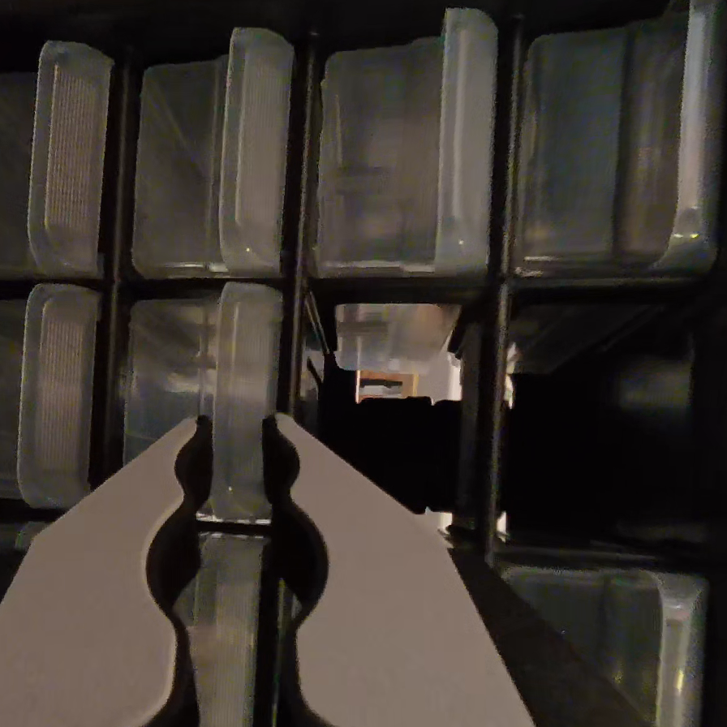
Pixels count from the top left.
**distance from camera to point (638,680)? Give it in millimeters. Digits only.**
136

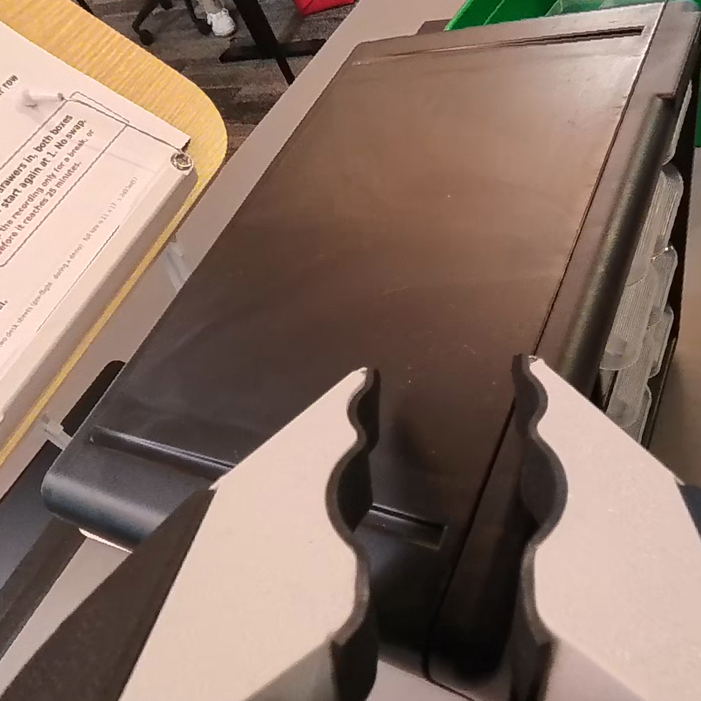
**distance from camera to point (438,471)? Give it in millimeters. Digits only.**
141

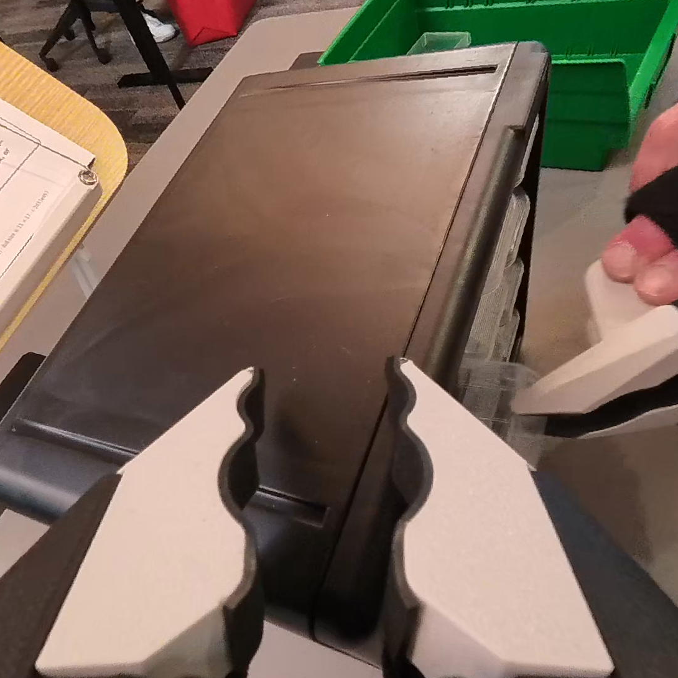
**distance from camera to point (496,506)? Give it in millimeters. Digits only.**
83

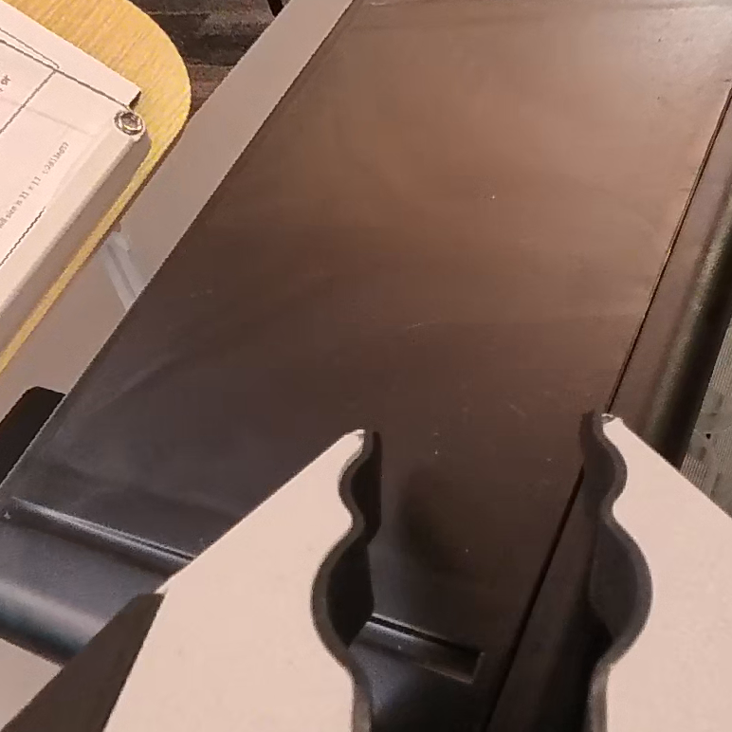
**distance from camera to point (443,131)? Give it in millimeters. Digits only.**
233

